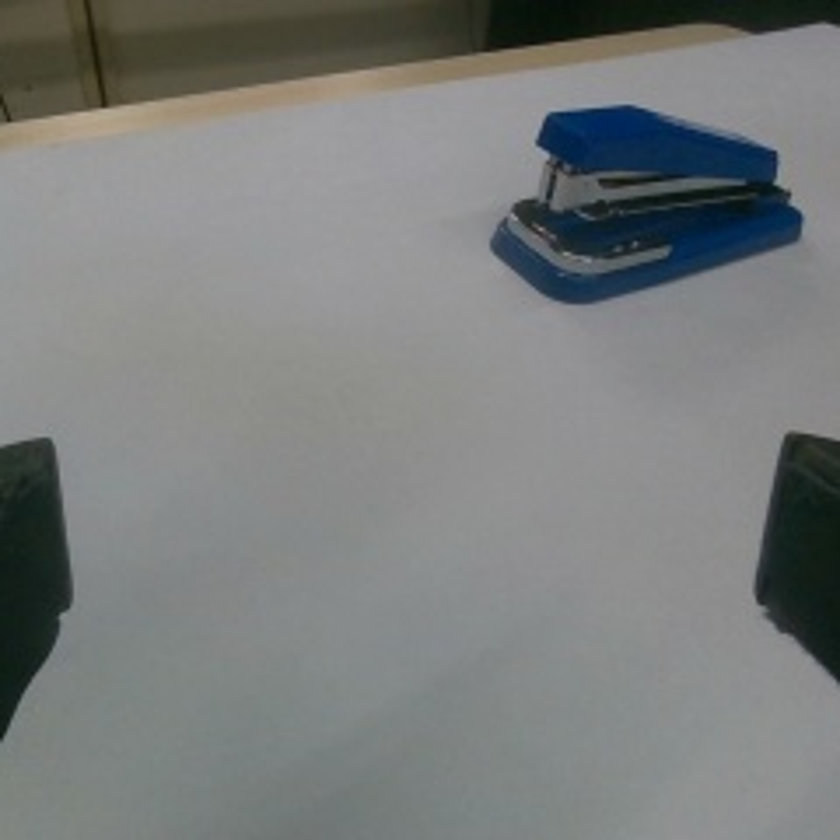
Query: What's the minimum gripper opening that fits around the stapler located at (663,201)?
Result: around 6.5 cm
